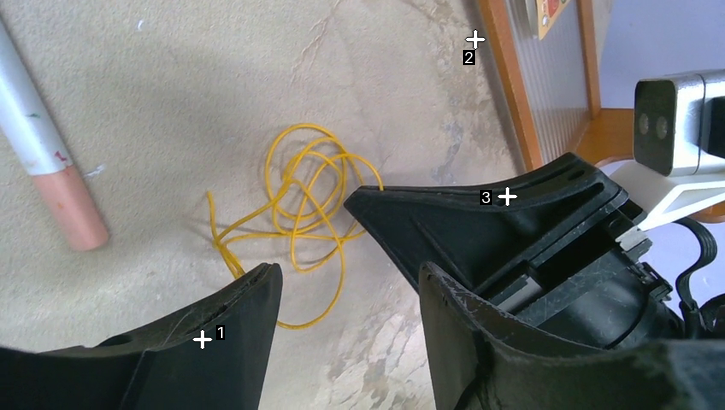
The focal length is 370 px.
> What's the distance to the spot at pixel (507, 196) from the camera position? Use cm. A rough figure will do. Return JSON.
{"value_cm": 17}
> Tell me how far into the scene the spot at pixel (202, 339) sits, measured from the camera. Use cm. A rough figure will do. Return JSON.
{"value_cm": 8}
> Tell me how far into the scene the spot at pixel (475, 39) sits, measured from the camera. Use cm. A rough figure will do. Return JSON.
{"value_cm": 30}
